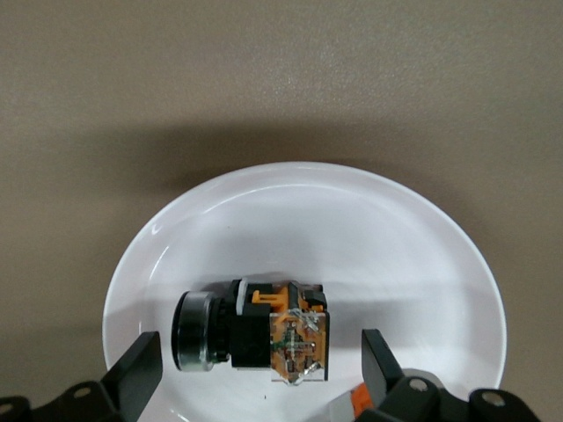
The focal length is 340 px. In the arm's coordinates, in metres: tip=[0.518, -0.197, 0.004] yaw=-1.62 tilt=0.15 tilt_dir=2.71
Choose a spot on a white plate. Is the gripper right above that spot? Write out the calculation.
White plate: at (399, 272)
Where the gripper would land: (261, 336)
Gap right in the picture: about 0.066 m
Gap up in the picture: about 0.031 m
Picture right, in the arm's axes = (cos(yaw), sin(yaw)) = (cos(-1.62), sin(-1.62)) = (-0.049, -0.999)
Picture up, in the arm's axes = (-sin(yaw), cos(yaw)) = (0.999, -0.049)
Move = gap right * picture right + gap up * picture up = 0.066 * (-0.049, -0.999) + 0.031 * (0.999, -0.049) = (0.028, -0.067) m
Target = tip + move = (0.518, -0.197) + (0.028, -0.067) = (0.546, -0.264) m
Distance to move = sqrt(0.028^2 + (-0.067)^2) = 0.073 m
Lined up (within 0.02 m)? 0.073 >= 0.02, so no
